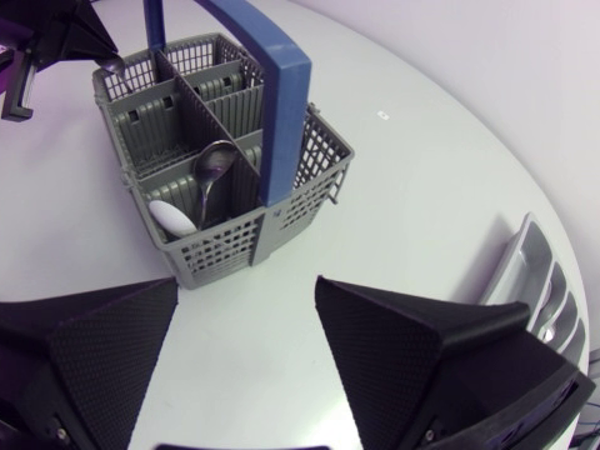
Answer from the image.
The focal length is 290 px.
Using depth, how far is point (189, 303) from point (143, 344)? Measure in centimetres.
17.6cm
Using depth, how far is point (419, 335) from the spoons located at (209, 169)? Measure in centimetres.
18.4cm
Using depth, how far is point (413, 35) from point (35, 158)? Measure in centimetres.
76.9cm
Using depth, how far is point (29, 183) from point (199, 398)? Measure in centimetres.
33.9cm
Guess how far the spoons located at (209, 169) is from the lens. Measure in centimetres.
19.9cm
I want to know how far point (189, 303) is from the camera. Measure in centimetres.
23.9cm
